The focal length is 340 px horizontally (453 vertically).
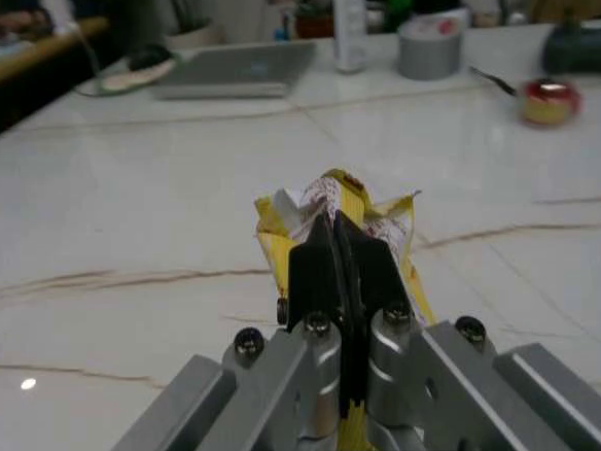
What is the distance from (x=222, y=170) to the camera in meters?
0.462

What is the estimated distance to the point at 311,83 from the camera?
60.5cm

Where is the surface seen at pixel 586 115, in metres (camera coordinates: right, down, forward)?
(0.349, -0.100, 0.407)

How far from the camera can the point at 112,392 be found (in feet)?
0.878

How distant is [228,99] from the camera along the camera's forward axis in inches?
24.48

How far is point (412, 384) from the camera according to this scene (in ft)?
0.284

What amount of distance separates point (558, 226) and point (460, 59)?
30.5cm

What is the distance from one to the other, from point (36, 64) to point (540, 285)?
1811mm

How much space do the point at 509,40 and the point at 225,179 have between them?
0.532 meters

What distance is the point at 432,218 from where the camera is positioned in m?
0.338

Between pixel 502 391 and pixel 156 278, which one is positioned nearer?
pixel 502 391

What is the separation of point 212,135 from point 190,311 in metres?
0.286

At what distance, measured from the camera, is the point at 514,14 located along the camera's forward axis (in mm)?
746

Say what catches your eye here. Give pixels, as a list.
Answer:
- crumpled yellow-and-white wrapper (330, 212)

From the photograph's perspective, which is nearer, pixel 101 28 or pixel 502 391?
pixel 502 391

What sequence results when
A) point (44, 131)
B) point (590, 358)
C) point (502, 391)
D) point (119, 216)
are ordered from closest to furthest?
point (502, 391), point (590, 358), point (119, 216), point (44, 131)

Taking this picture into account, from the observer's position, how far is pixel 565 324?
245 millimetres

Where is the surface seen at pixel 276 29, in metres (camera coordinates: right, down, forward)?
(-0.176, -1.066, 2.410)
